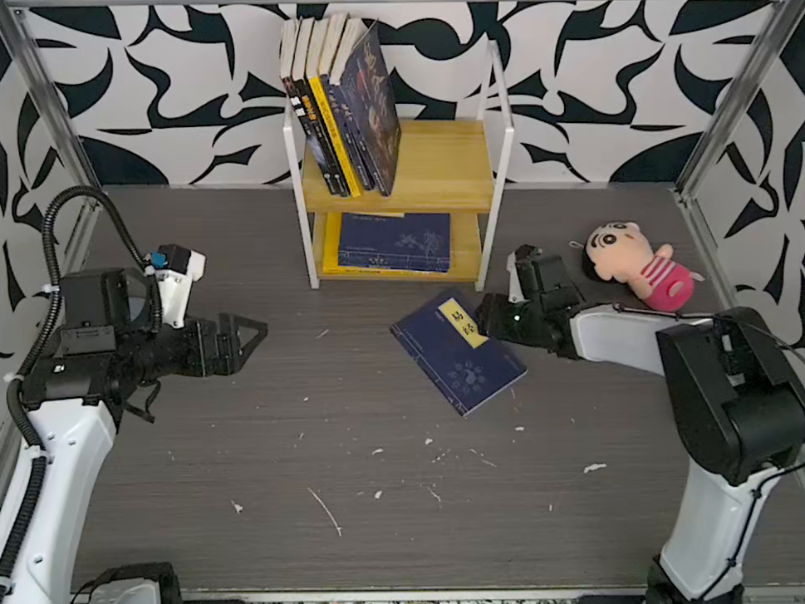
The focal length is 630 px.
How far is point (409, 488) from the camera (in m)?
0.871
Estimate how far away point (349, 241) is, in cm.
106.4
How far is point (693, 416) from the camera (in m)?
0.540
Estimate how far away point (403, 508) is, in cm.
85.8
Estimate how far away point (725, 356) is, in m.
0.585
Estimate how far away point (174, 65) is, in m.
1.071
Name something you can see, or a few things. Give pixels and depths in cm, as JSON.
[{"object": "black deer antler book", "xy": [325, 141], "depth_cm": 86.0}, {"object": "yellow cartoon book on shelf", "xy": [332, 262], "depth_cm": 106.3}, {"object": "black book standing on shelf", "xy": [292, 86], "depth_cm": 80.0}]
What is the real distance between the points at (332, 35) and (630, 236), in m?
0.595
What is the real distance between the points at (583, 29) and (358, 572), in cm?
89.1
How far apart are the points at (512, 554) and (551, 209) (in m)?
0.660
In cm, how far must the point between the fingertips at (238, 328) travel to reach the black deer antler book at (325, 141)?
27.7
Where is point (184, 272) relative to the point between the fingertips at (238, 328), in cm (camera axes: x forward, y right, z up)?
-7.6, -4.5, 7.4
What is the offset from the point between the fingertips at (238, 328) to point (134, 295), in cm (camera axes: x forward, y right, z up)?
-13.5, -8.2, 5.1
